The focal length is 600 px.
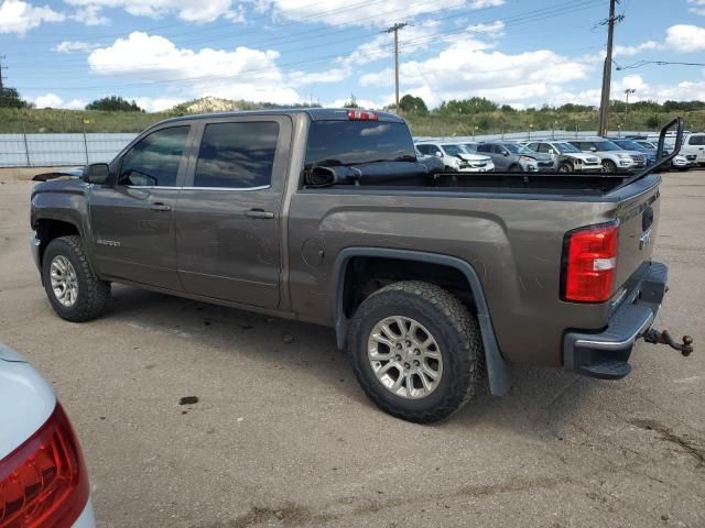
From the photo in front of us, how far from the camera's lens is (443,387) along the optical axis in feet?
11.1

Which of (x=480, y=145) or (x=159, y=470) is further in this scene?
(x=480, y=145)

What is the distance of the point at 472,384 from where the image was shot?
3340 millimetres

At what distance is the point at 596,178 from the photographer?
4461 mm

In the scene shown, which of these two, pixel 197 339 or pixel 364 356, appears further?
pixel 197 339

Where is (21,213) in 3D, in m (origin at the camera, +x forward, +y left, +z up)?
(14.34, 7.90, 1.20)

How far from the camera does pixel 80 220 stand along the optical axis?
5328 millimetres

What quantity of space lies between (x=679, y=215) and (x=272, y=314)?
1114 centimetres

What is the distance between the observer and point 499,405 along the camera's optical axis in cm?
385

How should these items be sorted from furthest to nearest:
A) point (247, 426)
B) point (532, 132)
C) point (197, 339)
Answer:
point (532, 132)
point (197, 339)
point (247, 426)

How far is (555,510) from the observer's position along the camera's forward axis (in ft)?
9.00

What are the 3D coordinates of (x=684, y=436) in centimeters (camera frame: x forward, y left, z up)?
(338, -186, -97)

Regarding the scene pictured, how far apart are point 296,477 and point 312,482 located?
0.30 feet

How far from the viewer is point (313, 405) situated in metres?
3.87

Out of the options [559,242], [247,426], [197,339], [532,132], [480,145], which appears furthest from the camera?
[532,132]

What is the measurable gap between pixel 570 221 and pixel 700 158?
1180 inches

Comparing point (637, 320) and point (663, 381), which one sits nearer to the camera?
point (637, 320)

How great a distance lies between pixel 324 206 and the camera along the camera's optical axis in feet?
12.2

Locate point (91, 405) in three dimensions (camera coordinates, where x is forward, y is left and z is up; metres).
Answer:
(3.90, 1.69, -0.92)

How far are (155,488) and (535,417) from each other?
2217 mm

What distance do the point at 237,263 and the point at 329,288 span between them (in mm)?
806

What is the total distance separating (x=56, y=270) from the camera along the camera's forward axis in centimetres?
568

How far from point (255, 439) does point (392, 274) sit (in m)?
1.29
